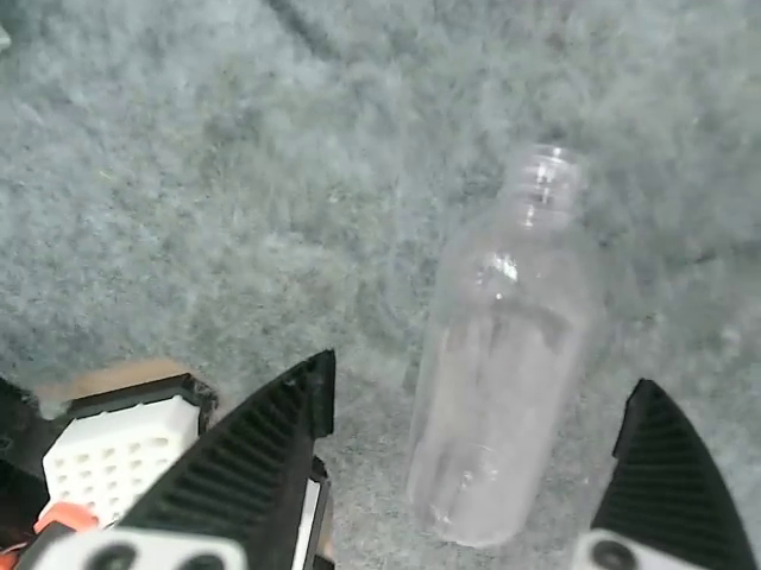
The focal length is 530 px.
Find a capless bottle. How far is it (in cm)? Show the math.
Location: (523, 273)
Edges: (425, 330), (584, 360)
Span in pixels = √((584 − 425)² + (360 − 330)²) = 162 px
Physical span ≈ 5.1 cm
Depth = focal length × physical span / span in pixels = 530 × 5.1 / 162 = 16.7 cm
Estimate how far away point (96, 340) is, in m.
0.18
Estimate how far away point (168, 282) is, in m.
0.17
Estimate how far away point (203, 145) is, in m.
0.15
